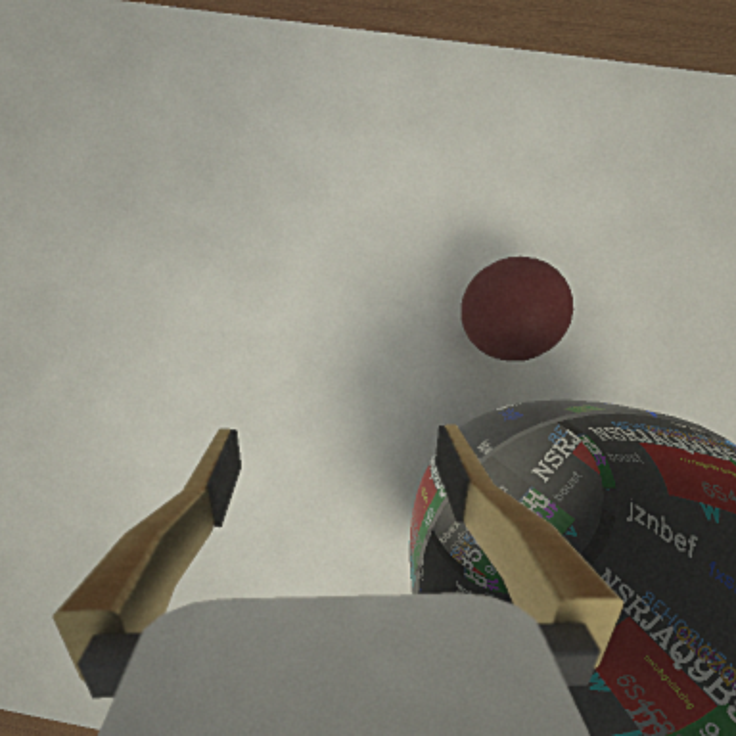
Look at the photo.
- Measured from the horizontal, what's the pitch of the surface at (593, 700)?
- 84°
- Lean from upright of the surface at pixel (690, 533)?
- 10°
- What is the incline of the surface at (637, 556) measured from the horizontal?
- 74°
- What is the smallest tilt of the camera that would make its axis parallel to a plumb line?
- 4°
